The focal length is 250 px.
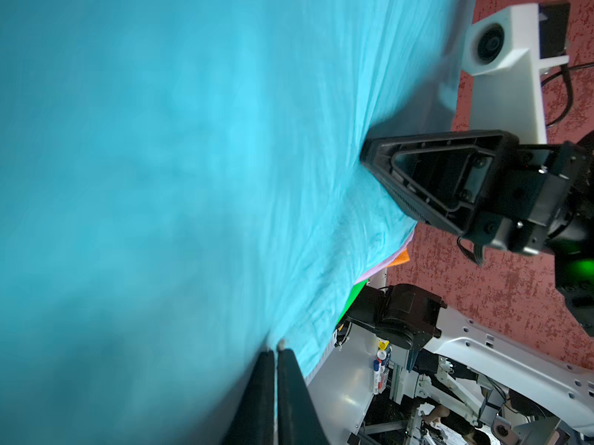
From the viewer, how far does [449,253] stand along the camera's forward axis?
2.206 ft

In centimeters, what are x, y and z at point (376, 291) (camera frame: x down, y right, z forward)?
(11.5, 13.9, 45.8)

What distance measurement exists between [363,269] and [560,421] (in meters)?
0.367

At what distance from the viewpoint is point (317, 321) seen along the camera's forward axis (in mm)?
125

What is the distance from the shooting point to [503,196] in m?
0.169

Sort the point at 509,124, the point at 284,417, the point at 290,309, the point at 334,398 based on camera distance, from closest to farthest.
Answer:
the point at 284,417 < the point at 290,309 < the point at 509,124 < the point at 334,398

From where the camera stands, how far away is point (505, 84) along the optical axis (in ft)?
0.596

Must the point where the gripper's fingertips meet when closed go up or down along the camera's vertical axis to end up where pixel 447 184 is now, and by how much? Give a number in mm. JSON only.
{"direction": "up", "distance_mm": 73}

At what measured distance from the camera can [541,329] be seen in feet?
2.012

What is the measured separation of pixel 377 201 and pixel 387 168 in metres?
0.026

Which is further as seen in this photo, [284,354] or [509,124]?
[509,124]

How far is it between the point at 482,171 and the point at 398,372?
127.7 centimetres

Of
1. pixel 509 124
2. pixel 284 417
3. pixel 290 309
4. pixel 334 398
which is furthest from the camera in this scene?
pixel 334 398

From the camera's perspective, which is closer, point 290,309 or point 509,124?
point 290,309

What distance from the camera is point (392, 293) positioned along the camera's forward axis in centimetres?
43.3

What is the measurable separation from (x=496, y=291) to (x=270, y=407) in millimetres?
757

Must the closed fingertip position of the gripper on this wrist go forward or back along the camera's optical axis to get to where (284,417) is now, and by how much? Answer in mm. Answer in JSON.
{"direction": "back", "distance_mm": 31}

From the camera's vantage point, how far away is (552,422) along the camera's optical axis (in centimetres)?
33.3

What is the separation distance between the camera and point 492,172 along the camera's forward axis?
0.547ft

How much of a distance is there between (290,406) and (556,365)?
456 millimetres

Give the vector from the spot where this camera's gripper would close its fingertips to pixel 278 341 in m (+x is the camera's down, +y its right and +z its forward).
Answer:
(-0.001, 0.000, 0.013)

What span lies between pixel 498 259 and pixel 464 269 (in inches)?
2.81

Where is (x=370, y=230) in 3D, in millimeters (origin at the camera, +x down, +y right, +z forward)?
(5, 49, 174)

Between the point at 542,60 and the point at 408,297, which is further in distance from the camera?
the point at 408,297

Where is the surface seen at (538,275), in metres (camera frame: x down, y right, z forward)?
(0.109, 0.523, 0.590)

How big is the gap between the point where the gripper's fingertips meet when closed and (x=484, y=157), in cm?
16.9

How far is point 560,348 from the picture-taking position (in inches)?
23.82
